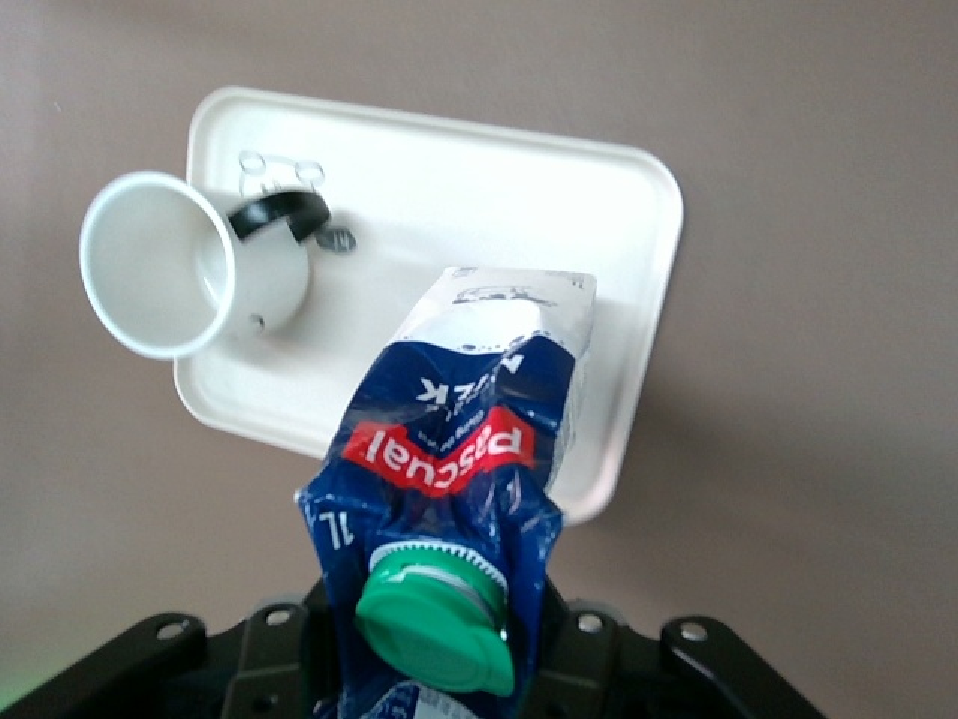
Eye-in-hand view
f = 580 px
Query: Estimate the camera's range to the green cap.
[1] 86.2 cm
[2] 10.9 cm
[3] 21.7 cm
[4] 43.2 cm
Result: 2
Query: Grasp planning: width of the green cap?
[1] 4.4 cm
[2] 3.1 cm
[3] 6.4 cm
Result: 2
